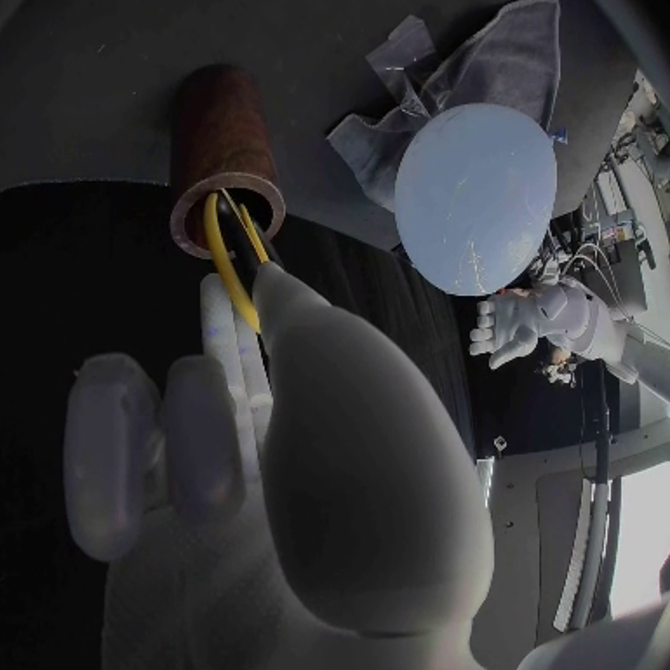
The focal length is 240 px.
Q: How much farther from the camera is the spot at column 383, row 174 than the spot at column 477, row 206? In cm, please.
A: Approximately 13.0 cm
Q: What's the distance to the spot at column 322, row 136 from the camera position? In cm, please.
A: Approximately 23.7 cm
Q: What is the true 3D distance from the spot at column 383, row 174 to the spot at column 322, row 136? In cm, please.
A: Approximately 11.9 cm
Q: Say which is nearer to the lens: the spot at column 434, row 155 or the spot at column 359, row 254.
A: The spot at column 434, row 155
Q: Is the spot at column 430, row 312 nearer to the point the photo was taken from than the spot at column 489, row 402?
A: Yes
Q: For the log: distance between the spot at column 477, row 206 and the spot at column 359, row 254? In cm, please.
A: Approximately 93.9 cm
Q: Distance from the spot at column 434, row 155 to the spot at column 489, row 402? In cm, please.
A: Approximately 313.0 cm
